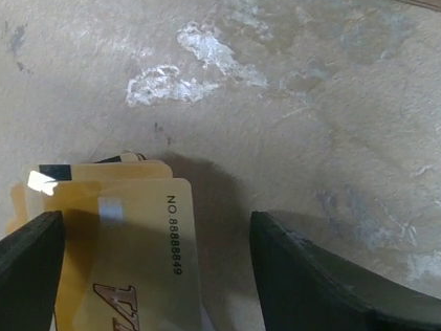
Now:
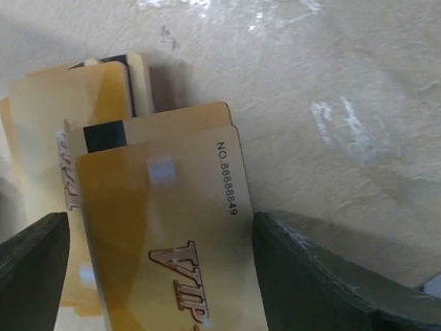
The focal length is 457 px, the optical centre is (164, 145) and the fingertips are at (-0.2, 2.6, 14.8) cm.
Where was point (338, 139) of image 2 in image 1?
[344, 224]
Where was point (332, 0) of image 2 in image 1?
[324, 95]
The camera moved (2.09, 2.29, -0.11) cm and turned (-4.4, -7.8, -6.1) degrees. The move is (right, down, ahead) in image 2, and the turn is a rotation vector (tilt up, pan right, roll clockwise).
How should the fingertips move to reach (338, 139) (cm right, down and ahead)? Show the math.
In image 1: (344, 224)
Lens distortion: small
Corrected for the turn = (344, 224) rotated by (4.4, 7.8, 6.1) degrees = (409, 215)
Disparity in y = 215 - 139 = 76 px
Pixels from centre = 215 - 145 = 70 px
Depth = (focal length × move down - pixels from centre × move ahead) / disparity = (457 × 2.29 - 70 × (-0.11)) / 76 = (1046.53 - (-7.7)) / 76 = 1054.23 / 76 = 13.9 cm
Right of the camera = (x - centre x) × depth / focal length = (338 - 164) × 13.9 / 457 = 5.3 cm
Down from the camera = (y - centre y) × depth / focal length = (139 - 145) × 13.9 / 457 = -0.2 cm
From the fingertips = (right, down, depth) - fingertips = (5.3, -0.2, 13.9) - (-0.2, 2.6, 14.8) = (5.5, -2.8, -0.9) cm
Between the fingers? no
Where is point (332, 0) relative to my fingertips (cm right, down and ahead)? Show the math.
In image 1: (324, 95)
Lens distortion: small
Corrected for the turn = (324, 95) rotated by (4.4, 7.8, 6.1) degrees = (407, 77)
Disparity in y = 77 - 0 = 77 px
Pixels from centre = 77 - 145 = -68 px
Depth = (focal length × move down - pixels from centre × move ahead) / disparity = (457 × 2.29 - (-68) × (-0.11)) / 77 = (1046.53 - 7.48) / 77 = 1039.05 / 77 = 13.5 cm
Right of the camera = (x - centre x) × depth / focal length = (332 - 164) × 13.5 / 457 = 5.0 cm
Down from the camera = (y - centre y) × depth / focal length = (0 - 145) × 13.5 / 457 = -4.3 cm
From the fingertips = (right, down, depth) - fingertips = (5.0, -4.3, 13.5) - (-0.2, 2.6, 14.8) = (5.2, -6.9, -1.3) cm
Between the fingers? no
